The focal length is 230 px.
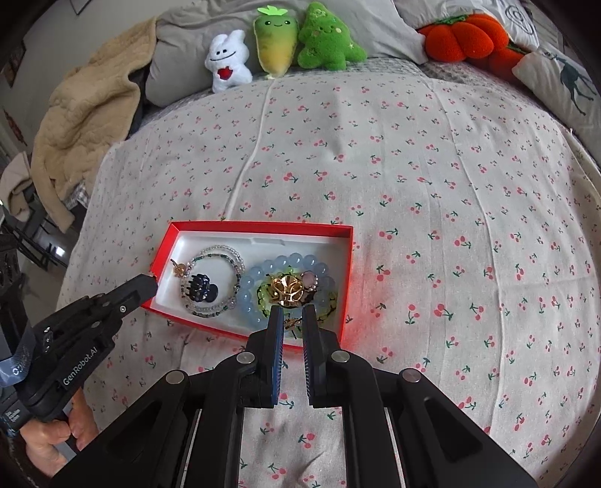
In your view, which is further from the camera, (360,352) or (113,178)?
(113,178)

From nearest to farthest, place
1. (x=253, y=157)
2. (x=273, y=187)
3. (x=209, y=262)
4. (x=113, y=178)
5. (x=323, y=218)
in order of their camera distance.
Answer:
(x=209, y=262) → (x=323, y=218) → (x=273, y=187) → (x=253, y=157) → (x=113, y=178)

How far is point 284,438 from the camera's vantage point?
5.67 inches

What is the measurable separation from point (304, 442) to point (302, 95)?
1.487 ft

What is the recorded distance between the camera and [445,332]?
152 mm

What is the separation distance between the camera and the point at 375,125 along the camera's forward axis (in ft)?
0.908

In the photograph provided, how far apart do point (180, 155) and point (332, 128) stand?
0.280 m

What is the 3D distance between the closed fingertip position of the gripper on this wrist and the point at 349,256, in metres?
0.056

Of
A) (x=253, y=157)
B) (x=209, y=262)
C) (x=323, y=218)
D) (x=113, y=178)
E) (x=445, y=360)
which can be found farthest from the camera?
(x=113, y=178)

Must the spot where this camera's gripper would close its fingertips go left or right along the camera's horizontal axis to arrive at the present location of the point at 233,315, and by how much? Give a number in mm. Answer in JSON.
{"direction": "left", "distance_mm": 49}

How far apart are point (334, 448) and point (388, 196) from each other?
0.241 metres

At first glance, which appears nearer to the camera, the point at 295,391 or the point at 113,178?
the point at 295,391

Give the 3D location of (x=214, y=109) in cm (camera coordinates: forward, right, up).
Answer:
(36.9, -15.7, 28.3)

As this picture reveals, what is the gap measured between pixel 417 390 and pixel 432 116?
35.9 cm

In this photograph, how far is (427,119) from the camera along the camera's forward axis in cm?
25.7

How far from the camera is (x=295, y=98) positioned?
32.4 centimetres

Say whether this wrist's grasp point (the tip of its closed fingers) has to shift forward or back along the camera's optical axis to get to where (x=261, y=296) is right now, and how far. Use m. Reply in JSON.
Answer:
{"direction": "forward", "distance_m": 0.045}

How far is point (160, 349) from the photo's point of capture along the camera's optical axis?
20.4 centimetres

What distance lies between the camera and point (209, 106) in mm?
375

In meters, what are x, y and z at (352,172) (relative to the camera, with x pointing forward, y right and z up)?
(0.246, 0.066, 0.092)

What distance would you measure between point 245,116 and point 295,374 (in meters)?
0.391

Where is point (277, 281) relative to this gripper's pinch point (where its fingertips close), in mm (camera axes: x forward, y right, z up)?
(45, -14, 16)

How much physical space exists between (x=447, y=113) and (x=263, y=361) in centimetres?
39.7

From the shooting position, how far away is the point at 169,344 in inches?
8.07

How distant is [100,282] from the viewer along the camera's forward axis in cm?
28.3

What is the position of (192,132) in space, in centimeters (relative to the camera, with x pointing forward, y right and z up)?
(37.1, -19.7, 23.4)
